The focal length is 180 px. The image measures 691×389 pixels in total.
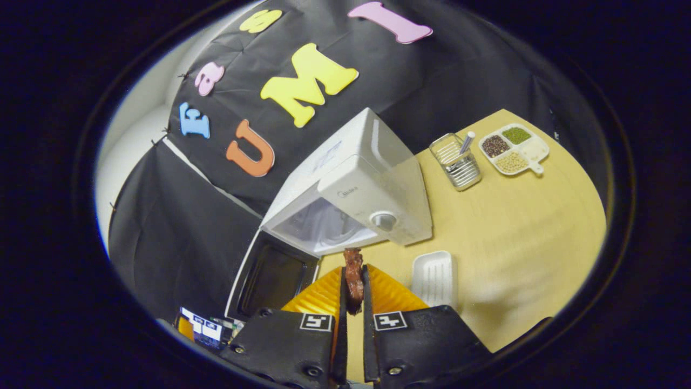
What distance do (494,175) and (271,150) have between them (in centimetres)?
88.4

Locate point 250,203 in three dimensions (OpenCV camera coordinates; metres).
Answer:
(-0.663, 0.040, 1.052)

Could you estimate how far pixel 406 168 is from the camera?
36.3cm

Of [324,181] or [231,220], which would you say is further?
[231,220]

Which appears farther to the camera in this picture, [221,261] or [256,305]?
[221,261]

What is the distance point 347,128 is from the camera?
0.387 metres

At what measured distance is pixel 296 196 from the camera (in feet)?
1.121

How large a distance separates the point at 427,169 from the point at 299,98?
58.4 centimetres

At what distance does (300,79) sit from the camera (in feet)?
1.686

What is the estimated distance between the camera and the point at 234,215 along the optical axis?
34.16 inches

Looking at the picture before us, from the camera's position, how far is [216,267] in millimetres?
792

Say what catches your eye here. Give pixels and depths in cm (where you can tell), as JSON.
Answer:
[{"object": "emptied white tray", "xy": [434, 277], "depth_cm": 25.8}, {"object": "white microwave oven", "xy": [373, 178], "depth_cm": 23.2}, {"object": "worktop", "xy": [502, 226]}]

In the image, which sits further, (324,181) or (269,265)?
(269,265)

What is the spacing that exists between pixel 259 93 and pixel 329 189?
2.331ft

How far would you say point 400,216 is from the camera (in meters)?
0.276

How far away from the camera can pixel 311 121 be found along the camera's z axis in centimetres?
64.8

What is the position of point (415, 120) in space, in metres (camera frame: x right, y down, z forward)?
(0.254, -0.331, 0.545)

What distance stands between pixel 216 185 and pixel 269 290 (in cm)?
100.9
